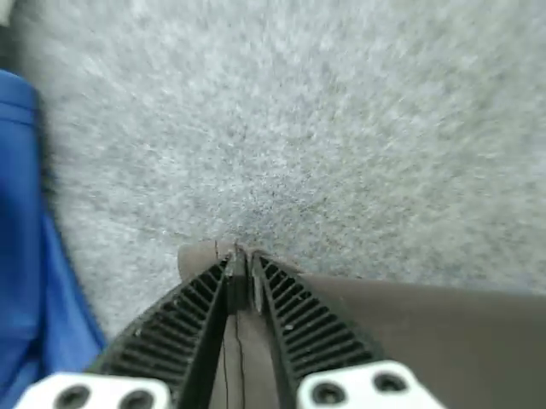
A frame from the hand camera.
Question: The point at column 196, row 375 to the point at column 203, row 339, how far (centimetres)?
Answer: About 0.9 centimetres, straight-line.

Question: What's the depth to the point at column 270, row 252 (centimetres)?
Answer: It's 16.6 centimetres away.

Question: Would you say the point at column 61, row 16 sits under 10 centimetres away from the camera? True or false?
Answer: False.

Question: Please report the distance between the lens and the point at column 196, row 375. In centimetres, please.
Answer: It's roughly 8.4 centimetres from the lens.

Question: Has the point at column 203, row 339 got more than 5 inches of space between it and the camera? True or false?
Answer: False.

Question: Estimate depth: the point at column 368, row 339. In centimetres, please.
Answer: 8.7 centimetres or so.

